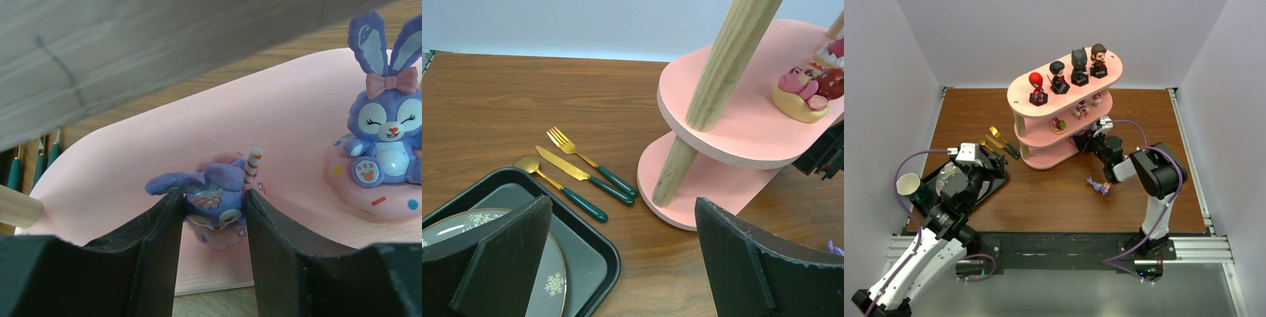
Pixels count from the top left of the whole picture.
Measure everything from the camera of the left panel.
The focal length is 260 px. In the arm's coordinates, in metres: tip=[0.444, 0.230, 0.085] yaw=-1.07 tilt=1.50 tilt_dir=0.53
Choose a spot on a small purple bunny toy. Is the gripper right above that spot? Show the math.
Small purple bunny toy: at (221, 191)
Going straight down, the gripper lands at: (213, 193)
Gap right in the image ≈ 0.010 m
Gap up in the image ≈ -0.009 m
Image right, in the arm's axes = (cos(yaw), sin(yaw)) = (cos(-1.07), sin(-1.07)) = (0.480, -0.877)
Image up, in the arm's axes = (-sin(yaw), cos(yaw)) = (0.877, 0.480)
Move = gap right × image right + gap up × image up = 0.010 × (0.480, -0.877) + (-0.009) × (0.877, 0.480) = (-0.003, -0.013) m
Target = tip + move = (0.444, 0.230) + (-0.003, -0.013) = (0.441, 0.217) m
Length of the move = √((-0.003)² + (-0.013)²) = 0.013 m
Lined up (within 0.02 m)? 0.013 < 0.02, so yes
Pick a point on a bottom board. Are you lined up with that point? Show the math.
Bottom board: at (118, 178)
Going straight down, the gripper lands at: (213, 193)
Gap right in the image ≈ -0.109 m
Gap up in the image ≈ 0.055 m
Image right, in the arm's axes = (cos(yaw), sin(yaw)) = (cos(-1.07), sin(-1.07)) = (0.480, -0.877)
Image up, in the arm's axes = (-sin(yaw), cos(yaw)) = (0.877, 0.480)
Move = gap right × image right + gap up × image up = -0.109 × (0.480, -0.877) + 0.055 × (0.877, 0.480) = (-0.004, 0.122) m
Target = tip + move = (0.444, 0.230) + (-0.004, 0.122) = (0.440, 0.352) m
Length of the move = √((-0.004)² + 0.122²) = 0.122 m
Lined up (within 0.02 m)? 0.122 ≥ 0.02, so no
